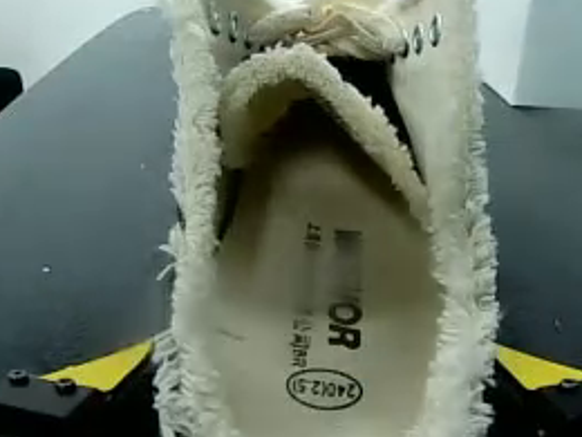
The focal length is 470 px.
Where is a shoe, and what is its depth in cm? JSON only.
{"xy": [327, 348], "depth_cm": 11.0}
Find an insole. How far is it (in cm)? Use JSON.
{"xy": [327, 301], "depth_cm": 12.3}
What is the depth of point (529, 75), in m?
0.316
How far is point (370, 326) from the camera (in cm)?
11.6
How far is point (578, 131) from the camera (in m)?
0.299
